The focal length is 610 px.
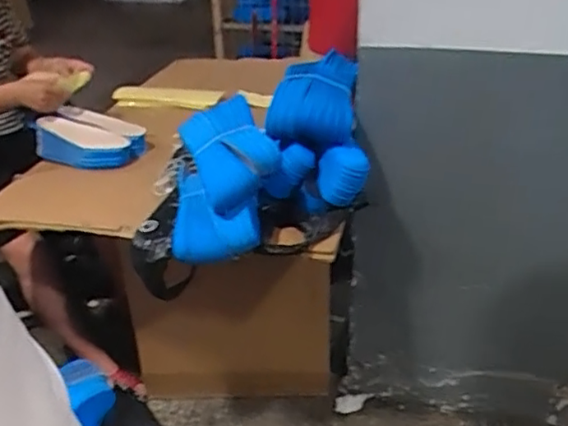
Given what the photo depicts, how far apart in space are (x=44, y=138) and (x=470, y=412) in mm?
1291

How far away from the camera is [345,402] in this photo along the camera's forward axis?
63.17 inches

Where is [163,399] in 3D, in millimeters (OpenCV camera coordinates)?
(-323, 498, 1648)

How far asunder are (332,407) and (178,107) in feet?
3.110

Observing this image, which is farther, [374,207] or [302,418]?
[302,418]

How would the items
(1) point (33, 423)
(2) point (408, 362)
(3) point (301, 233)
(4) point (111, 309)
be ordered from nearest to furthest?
1. (1) point (33, 423)
2. (3) point (301, 233)
3. (2) point (408, 362)
4. (4) point (111, 309)

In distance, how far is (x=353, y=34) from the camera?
1417 mm

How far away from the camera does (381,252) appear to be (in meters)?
1.423

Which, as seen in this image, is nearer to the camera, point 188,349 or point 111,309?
point 188,349

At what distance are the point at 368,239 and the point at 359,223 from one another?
8.0cm

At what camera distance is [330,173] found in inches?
48.90

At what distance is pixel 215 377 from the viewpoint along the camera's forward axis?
1.630 m

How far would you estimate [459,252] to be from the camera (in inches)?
56.30

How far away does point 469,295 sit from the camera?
1439 millimetres

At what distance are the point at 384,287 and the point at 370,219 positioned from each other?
1.080 ft

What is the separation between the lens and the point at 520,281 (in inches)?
54.45

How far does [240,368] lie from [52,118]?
797 millimetres

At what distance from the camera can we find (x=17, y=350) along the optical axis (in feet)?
1.028

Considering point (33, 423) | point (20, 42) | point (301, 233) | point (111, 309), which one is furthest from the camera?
point (111, 309)

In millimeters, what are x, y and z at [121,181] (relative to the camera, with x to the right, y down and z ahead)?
(-396, -77, 1506)

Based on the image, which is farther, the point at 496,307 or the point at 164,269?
the point at 496,307

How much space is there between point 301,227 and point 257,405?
62.5 cm

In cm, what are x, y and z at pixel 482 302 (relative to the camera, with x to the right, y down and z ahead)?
(47.0, 21.2, 143.7)
